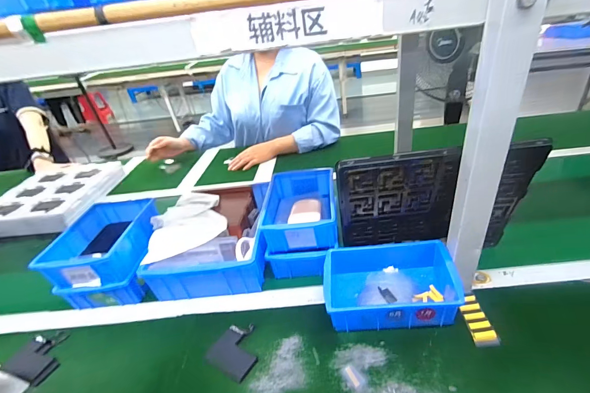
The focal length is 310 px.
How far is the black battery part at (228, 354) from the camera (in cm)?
46.8
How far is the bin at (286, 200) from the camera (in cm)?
61.8
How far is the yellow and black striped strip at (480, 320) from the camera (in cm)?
46.7
